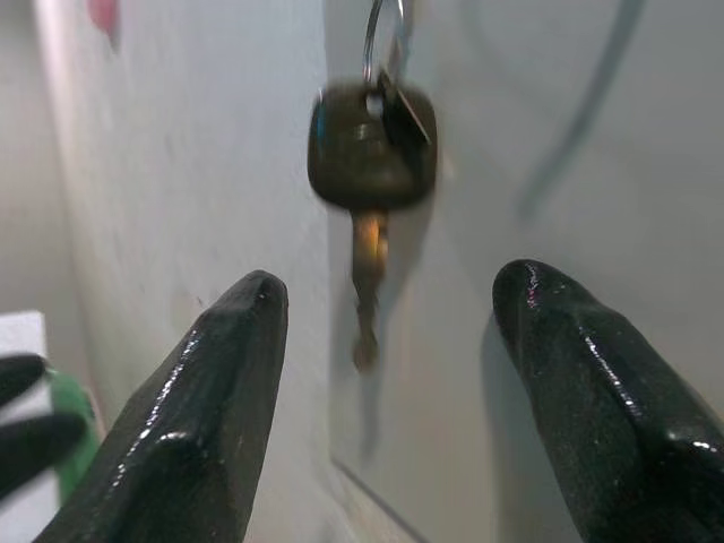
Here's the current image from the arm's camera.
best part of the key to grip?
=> the wide, dark head
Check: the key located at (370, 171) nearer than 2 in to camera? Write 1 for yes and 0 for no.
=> 0
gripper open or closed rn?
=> open
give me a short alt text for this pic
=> A key hangs from a metal ring against a pale surface.
